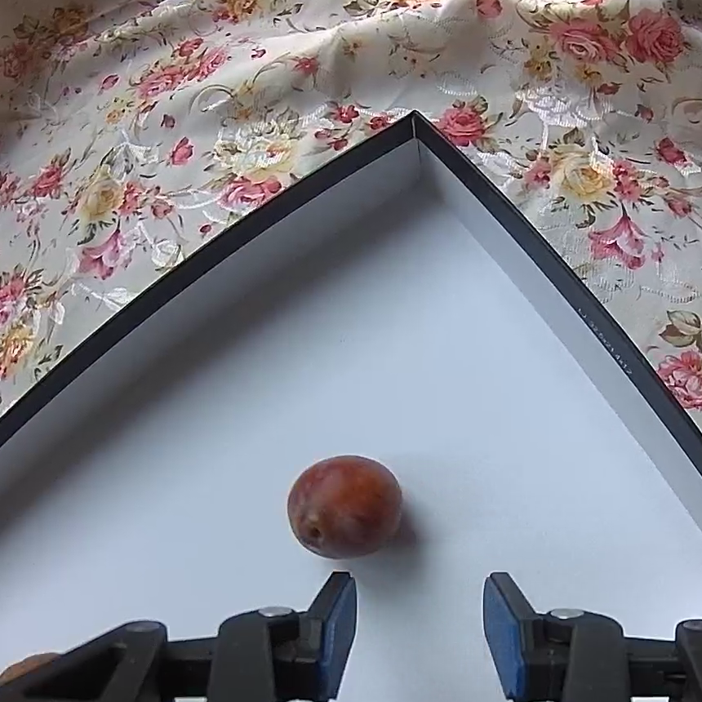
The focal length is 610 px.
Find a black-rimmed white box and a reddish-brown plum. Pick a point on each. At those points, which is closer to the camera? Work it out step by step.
Black-rimmed white box: at (388, 313), depth ≈ 22.4 cm
Reddish-brown plum: at (344, 508), depth ≈ 17.9 cm
Compare the depths: 17.9 < 22.4
Closer: reddish-brown plum
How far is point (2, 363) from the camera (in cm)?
24.2
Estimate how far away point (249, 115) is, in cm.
24.9
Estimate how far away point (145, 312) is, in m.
0.198
